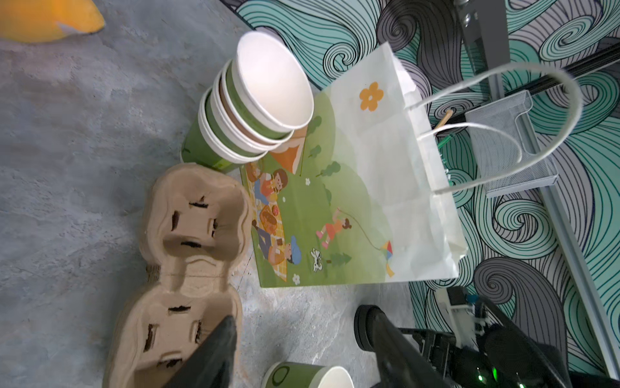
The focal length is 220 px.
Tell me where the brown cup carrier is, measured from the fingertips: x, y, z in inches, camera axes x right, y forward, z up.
[-5.1, 6.4, 0.3]
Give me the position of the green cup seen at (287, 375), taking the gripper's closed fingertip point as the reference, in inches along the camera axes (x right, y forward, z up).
[-0.9, 7.7, -6.6]
